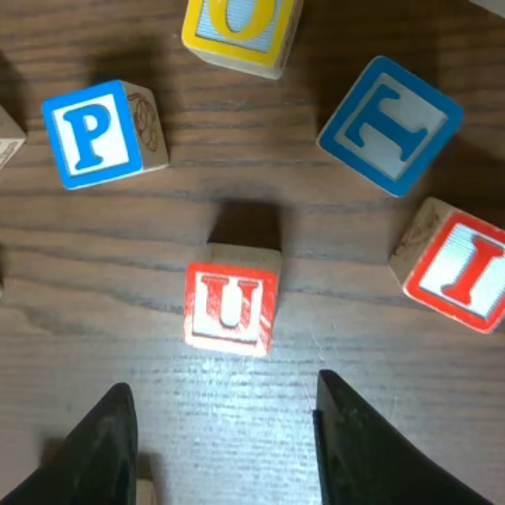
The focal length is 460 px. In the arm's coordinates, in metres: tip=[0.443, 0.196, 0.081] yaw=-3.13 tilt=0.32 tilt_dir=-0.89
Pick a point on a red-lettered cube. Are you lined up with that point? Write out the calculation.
Red-lettered cube: pixel (234, 278)
Going straight down, the gripper lands at: (249, 324)
Error right in the picture: about -0.005 m
Error up in the picture: about 0.016 m
Picture right, in the arm's axes = (cos(yaw), sin(yaw)) = (cos(-3.13), sin(-3.13)) = (-1.000, -0.012)
Picture up, in the arm's axes = (-sin(yaw), cos(yaw)) = (0.012, -1.000)
Move = error right * picture right + error up * picture up = -0.005 * (-1.000, -0.012) + 0.016 * (0.012, -1.000) = (0.005, -0.016) m
Target = tip + move = (0.443, 0.196) + (0.005, -0.016) = (0.448, 0.180) m
Distance to move = sqrt(0.005^2 + (-0.016)^2) = 0.017 m
Lined up (within 0.02 m)? 0.017 < 0.02, so yes
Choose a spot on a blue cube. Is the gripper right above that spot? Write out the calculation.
Blue cube: pixel (390, 128)
Going straight down, the gripper lands at: (249, 324)
Error right in the picture: about 0.040 m
Error up in the picture: about 0.063 m
Picture right, in the arm's axes = (cos(yaw), sin(yaw)) = (cos(-3.13), sin(-3.13)) = (-1.000, -0.012)
Picture up, in the arm's axes = (-sin(yaw), cos(yaw)) = (0.012, -1.000)
Move = error right * picture right + error up * picture up = 0.040 * (-1.000, -0.012) + 0.063 * (0.012, -1.000) = (-0.039, -0.063) m
Target = tip + move = (0.443, 0.196) + (-0.039, -0.063) = (0.404, 0.133) m
Distance to move = sqrt((-0.039)^2 + (-0.063)^2) = 0.074 m
Lined up (within 0.02 m)? 0.074 >= 0.02, so no
